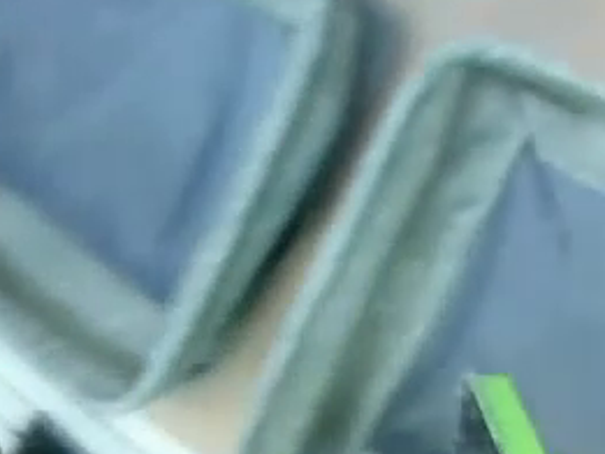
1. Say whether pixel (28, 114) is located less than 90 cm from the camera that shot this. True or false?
True
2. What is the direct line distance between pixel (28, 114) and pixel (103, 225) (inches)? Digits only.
3.3
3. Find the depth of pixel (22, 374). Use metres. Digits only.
0.642
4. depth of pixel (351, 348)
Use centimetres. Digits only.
37.9
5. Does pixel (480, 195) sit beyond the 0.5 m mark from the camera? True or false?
False
